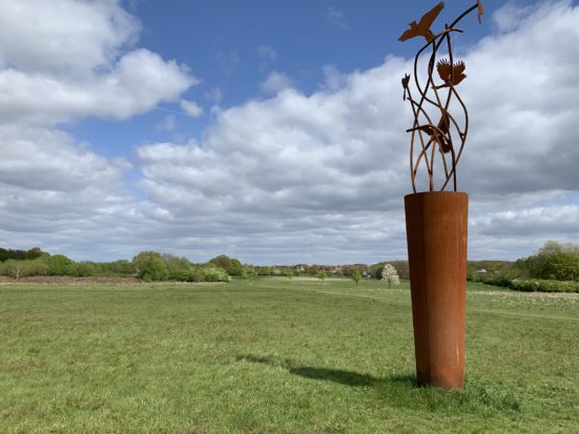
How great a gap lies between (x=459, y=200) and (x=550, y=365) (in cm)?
738

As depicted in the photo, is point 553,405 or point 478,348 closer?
point 553,405

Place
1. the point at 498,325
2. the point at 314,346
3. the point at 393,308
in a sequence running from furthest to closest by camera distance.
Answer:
the point at 393,308 → the point at 498,325 → the point at 314,346

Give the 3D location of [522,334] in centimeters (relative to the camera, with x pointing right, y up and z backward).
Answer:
(1032, -521, -2007)

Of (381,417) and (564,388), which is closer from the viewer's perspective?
(381,417)

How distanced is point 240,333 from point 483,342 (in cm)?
976

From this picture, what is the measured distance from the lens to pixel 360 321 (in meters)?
24.6

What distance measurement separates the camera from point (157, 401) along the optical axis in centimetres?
905

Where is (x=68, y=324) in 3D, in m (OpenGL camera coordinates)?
(-10.18, -4.96, -21.34)

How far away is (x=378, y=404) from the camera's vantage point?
9.05 meters

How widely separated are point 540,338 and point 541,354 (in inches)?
169

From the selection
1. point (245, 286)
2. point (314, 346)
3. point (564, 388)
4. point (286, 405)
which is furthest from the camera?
point (245, 286)

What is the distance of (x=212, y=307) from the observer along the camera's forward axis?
31.9m

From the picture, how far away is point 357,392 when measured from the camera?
32.5 ft

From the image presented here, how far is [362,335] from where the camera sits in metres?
19.0

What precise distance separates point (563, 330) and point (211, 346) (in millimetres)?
17092

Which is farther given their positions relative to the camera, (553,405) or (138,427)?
(553,405)

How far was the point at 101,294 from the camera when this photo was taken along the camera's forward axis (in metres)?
46.9

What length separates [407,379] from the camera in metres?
10.5

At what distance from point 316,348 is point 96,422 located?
30.0ft

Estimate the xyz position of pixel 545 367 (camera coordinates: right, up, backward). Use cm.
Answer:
(742, -435, -1312)

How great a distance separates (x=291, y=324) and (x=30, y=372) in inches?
506

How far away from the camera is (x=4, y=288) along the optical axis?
56.2 m
